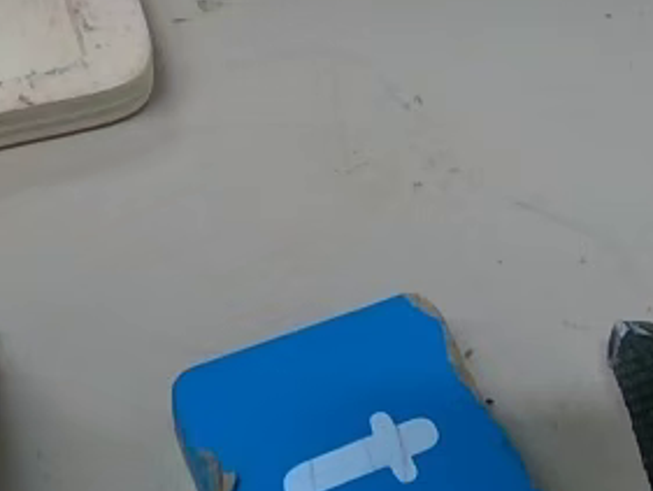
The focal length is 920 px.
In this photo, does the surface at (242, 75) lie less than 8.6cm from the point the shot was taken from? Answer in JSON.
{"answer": false}
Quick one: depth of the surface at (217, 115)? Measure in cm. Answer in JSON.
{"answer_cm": 11.5}
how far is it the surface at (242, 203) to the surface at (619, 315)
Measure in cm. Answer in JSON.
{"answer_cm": 4.5}
